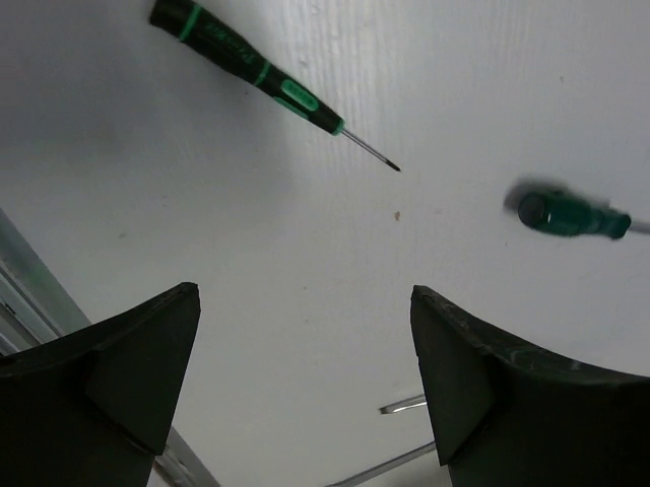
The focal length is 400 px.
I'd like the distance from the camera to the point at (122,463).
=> 0.093m
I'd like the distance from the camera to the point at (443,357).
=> 0.108m
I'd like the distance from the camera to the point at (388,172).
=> 0.238m
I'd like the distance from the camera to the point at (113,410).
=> 0.089m
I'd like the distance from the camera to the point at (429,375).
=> 0.122m
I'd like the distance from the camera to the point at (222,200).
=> 0.223m
